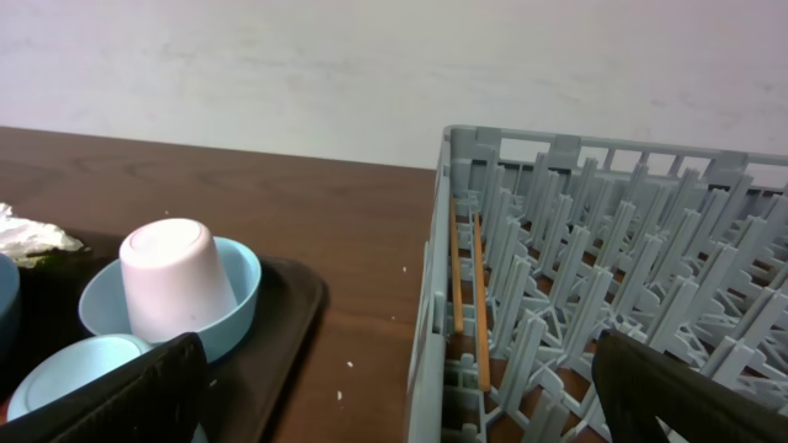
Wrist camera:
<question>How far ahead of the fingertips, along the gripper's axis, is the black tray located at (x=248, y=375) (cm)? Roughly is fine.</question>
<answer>around 14 centimetres</answer>
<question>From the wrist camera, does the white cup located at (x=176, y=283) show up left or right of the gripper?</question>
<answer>left</answer>
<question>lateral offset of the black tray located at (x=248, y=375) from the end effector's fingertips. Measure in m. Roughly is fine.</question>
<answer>0.10 metres left</answer>
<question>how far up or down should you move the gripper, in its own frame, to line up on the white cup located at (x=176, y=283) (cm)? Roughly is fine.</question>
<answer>7 centimetres down</answer>
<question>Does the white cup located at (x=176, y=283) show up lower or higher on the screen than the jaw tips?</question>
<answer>higher</answer>
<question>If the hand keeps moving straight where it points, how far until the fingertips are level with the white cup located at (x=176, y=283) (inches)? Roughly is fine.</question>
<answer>around 5 inches</answer>
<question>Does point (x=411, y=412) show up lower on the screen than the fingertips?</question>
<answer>yes</answer>
